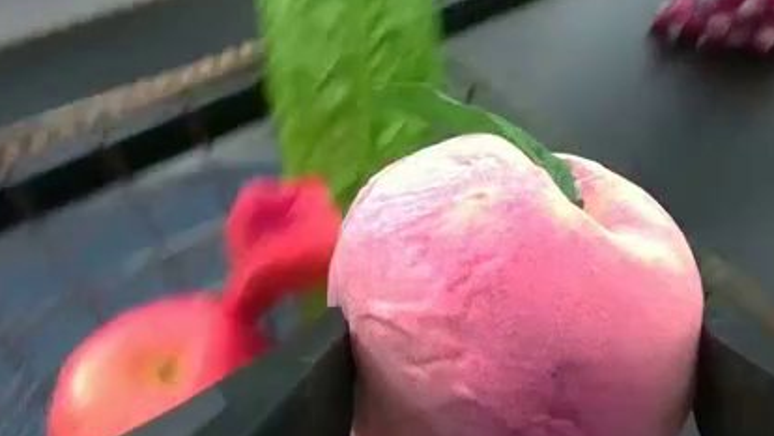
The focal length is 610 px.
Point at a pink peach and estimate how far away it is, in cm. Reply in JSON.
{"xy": [518, 298], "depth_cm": 8.5}
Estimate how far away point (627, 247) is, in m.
0.09
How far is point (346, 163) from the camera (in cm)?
18.2
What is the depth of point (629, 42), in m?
0.46
